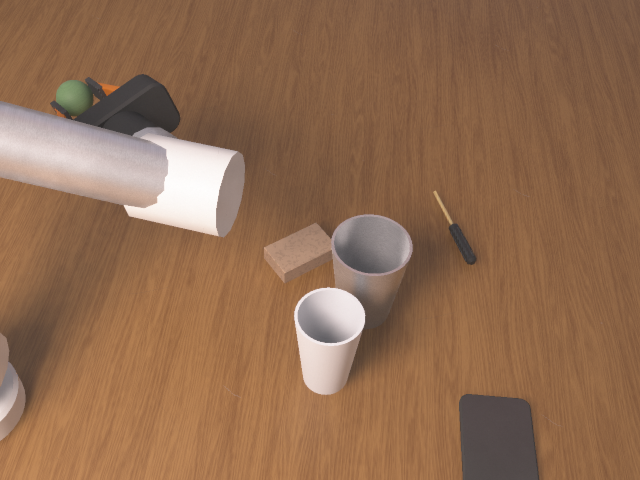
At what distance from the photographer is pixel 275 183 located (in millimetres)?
996

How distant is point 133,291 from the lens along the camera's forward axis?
871 mm

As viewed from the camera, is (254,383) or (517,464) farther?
(254,383)

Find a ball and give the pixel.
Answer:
(74, 97)

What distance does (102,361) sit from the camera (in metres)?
0.808

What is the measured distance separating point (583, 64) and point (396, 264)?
590 millimetres

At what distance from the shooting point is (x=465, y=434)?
29.79 inches

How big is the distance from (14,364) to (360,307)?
0.379 m

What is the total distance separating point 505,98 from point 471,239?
0.301m

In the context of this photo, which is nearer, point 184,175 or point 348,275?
point 184,175

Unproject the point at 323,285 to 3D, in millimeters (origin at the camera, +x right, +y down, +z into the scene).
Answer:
(4, 54, 886)

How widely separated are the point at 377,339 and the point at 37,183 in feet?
1.332

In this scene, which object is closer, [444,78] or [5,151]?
[5,151]

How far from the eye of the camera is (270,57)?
1182mm

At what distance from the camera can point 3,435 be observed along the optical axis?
2.424 ft

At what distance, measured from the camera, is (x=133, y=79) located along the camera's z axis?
0.756m

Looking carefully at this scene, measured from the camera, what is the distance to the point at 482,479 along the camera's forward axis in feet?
2.382

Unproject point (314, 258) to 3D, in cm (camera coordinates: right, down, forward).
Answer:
(-0.7, 2.2, 88.7)
